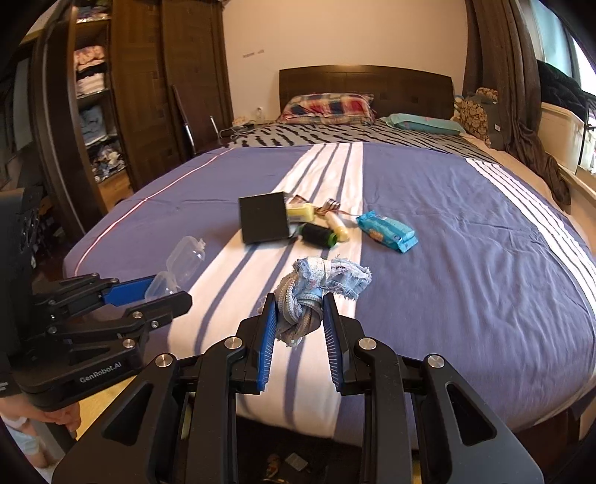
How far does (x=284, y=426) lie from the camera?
176 mm

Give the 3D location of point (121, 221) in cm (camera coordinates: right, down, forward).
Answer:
(-46.0, -6.3, 47.0)

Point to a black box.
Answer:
[263,218]

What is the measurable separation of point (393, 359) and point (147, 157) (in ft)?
5.558

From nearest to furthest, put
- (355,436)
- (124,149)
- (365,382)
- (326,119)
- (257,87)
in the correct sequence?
(365,382), (355,436), (124,149), (326,119), (257,87)

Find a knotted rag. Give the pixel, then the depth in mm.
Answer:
(317, 282), 120 mm

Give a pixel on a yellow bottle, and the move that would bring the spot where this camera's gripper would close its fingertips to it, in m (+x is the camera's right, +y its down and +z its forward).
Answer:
[300,213], offset (0.003, -0.087, 0.232)

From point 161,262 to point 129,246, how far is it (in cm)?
13.5

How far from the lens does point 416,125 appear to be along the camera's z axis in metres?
1.192

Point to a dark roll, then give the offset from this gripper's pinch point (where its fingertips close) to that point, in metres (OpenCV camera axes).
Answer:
(317, 234), offset (0.026, -0.051, 0.181)

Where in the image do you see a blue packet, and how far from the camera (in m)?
(387,231), 0.299 m

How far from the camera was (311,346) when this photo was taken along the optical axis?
0.644 ft

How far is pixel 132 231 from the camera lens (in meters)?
0.423

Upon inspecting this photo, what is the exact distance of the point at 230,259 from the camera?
1.027 feet

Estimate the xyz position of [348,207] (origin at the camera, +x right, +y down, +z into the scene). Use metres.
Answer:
(0.091, -0.067, 0.399)

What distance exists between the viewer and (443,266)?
24.8 centimetres

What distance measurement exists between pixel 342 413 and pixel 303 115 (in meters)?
1.639

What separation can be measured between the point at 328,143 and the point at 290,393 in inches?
35.55

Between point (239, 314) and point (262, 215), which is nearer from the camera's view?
point (239, 314)

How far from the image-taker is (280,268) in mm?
288

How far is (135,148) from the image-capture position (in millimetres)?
1120

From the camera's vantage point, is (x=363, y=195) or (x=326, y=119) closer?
(x=363, y=195)
